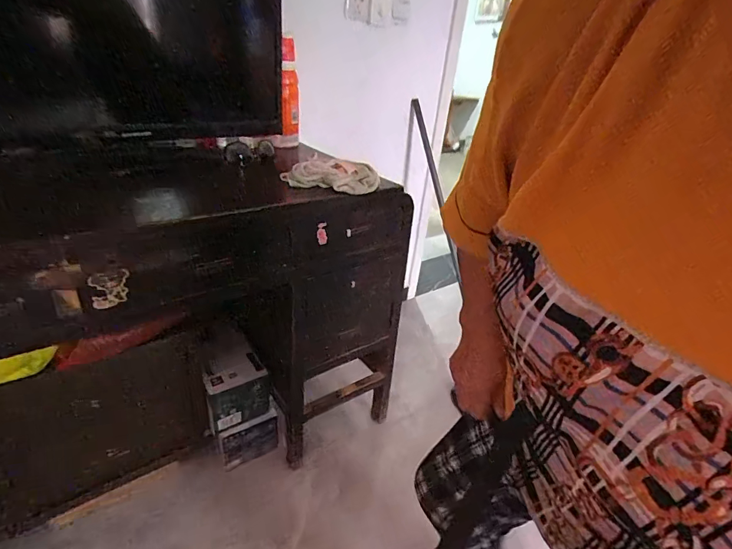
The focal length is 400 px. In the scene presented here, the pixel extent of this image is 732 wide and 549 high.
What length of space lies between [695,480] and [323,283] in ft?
2.843

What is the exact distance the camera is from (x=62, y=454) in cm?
93.3

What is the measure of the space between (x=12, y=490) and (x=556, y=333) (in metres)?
1.167

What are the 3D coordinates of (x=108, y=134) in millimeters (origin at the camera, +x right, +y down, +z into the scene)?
(-550, -298, 863)

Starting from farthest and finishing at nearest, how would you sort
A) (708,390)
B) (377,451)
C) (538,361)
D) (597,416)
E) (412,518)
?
(377,451) → (412,518) → (538,361) → (597,416) → (708,390)

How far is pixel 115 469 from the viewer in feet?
3.311

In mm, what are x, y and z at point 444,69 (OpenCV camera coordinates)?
(303, -788, 1559)

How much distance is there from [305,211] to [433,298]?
139.0 centimetres

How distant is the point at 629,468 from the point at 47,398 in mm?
1081

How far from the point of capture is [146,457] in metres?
1.049

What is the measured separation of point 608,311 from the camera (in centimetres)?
20.2

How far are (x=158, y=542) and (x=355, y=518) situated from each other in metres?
0.523

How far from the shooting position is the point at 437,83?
1589mm

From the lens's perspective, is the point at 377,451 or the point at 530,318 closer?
the point at 530,318

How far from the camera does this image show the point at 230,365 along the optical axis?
1092mm

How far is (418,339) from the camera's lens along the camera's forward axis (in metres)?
1.784

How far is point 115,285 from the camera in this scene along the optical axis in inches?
25.95

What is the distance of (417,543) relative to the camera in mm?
1161

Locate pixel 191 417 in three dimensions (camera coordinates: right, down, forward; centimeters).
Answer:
(-47.2, 38.8, 109.5)

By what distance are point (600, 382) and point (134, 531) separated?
1.213 metres

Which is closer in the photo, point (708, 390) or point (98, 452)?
point (708, 390)

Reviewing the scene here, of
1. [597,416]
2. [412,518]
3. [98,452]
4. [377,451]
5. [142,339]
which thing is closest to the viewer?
[597,416]

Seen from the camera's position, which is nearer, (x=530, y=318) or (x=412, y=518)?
(x=530, y=318)
